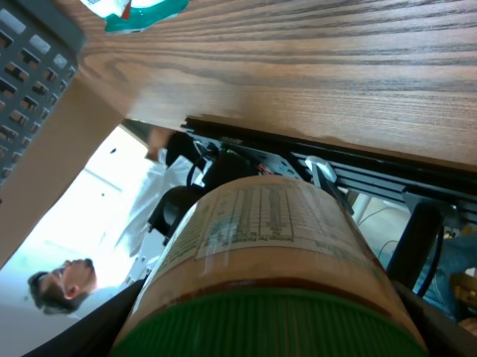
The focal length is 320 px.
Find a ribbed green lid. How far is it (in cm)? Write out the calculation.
Pixel: (266, 321)
Edges: (142, 322), (393, 322)
Apparent span = 393 - 142 = 251 px
Real span ≈ 4.8 cm
Distance from the camera = focal length × real span / apparent span = 320 × 4.8 / 251 = 6.1 cm
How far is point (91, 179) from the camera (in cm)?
230.6
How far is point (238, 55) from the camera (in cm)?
27.5
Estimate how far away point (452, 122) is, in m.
0.207
